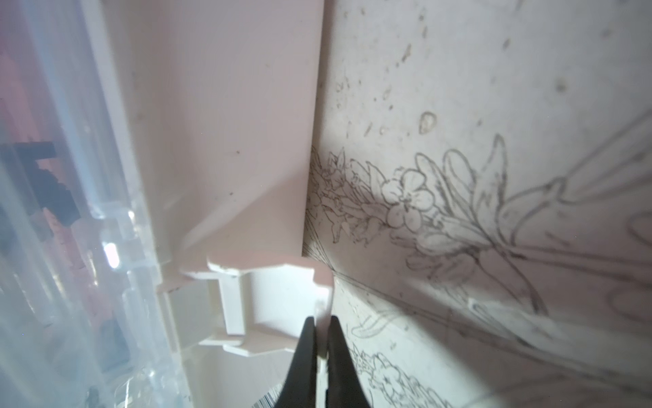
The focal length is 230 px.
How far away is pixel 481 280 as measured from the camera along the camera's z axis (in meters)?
0.071

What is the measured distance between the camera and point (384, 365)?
0.112 meters

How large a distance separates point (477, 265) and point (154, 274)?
0.108 metres

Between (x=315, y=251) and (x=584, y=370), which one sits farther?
(x=315, y=251)

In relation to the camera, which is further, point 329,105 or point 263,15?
point 329,105

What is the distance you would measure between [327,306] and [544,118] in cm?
7.8

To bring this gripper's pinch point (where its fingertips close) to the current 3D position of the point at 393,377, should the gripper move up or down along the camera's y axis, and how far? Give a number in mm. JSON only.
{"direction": "down", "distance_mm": 28}

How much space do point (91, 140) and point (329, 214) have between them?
3.65 inches

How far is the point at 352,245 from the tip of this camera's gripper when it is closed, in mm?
38

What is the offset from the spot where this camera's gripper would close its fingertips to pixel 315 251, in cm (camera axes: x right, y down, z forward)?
(-0.4, -2.2, 4.3)

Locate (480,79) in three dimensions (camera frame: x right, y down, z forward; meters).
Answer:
(0.043, -0.030, 0.062)

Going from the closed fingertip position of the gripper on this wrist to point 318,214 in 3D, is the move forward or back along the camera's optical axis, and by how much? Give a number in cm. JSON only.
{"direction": "forward", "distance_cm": 3.4}

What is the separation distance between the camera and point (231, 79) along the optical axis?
0.070 metres

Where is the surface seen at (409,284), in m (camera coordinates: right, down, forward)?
(0.036, 0.032, 0.092)

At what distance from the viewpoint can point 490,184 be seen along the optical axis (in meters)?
0.065

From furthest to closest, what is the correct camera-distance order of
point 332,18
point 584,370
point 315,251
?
point 315,251
point 332,18
point 584,370

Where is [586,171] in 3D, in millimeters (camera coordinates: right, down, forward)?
(59, -6, 51)

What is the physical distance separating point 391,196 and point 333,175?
0.107 ft

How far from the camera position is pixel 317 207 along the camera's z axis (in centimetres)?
12.9

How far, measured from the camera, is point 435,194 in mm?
77

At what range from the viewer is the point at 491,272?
69 mm

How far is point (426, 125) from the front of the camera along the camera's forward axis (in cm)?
7.5

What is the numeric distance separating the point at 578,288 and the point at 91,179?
0.134 metres

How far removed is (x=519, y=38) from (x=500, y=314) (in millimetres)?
70

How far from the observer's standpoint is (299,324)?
9.6cm

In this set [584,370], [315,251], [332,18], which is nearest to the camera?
[584,370]

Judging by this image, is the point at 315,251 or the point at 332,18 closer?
the point at 332,18
